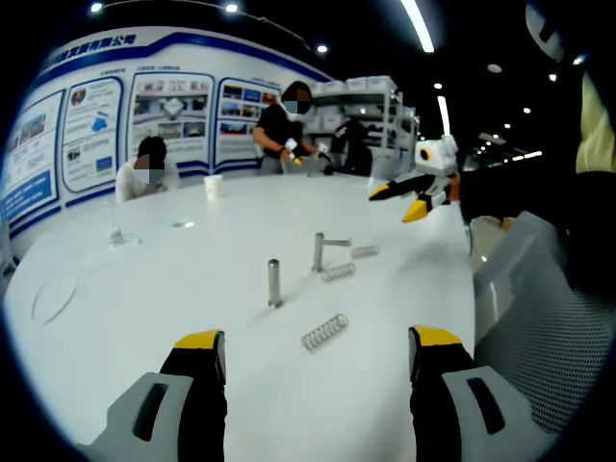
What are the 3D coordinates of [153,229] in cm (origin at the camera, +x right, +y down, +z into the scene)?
(-39.4, -1.7, 39.1)

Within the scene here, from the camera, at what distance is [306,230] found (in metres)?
0.447

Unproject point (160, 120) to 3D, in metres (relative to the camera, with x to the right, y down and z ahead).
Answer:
(-1.516, -1.148, 1.350)

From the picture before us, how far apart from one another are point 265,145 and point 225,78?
1378mm

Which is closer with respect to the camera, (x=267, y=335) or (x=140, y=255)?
(x=267, y=335)

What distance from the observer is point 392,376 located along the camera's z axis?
5.61 inches

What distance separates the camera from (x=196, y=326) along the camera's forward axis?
0.583 feet

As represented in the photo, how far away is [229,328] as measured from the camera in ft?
0.606

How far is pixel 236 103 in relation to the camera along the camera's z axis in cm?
196.1

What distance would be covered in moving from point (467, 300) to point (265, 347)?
29.1 cm

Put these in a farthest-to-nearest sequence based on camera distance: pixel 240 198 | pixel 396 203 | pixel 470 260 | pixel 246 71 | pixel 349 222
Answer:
pixel 246 71, pixel 396 203, pixel 240 198, pixel 349 222, pixel 470 260

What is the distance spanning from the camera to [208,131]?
1.849 m

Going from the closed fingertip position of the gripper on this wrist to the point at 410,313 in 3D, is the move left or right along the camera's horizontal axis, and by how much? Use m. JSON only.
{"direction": "right", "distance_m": 0.119}

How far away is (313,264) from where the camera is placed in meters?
0.299

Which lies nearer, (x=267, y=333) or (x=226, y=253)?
(x=267, y=333)

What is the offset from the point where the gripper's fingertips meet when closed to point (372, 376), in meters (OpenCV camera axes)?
(0.049, 0.066, 0.029)

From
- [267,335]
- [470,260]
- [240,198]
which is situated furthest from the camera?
[240,198]

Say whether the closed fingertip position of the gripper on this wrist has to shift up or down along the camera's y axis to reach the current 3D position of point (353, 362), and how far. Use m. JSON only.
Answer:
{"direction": "down", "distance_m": 0.058}

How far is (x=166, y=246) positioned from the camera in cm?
32.5

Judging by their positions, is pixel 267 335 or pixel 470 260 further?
pixel 470 260

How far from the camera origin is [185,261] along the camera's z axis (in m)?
0.289

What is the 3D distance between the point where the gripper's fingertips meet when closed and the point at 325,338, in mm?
85

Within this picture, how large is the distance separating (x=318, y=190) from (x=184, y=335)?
83.2 cm

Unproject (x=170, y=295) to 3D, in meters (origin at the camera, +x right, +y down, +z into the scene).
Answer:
(-0.185, 0.077, 0.210)

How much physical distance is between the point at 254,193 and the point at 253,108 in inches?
83.50

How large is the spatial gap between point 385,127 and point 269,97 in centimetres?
160.3

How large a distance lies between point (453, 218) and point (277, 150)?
1210 millimetres
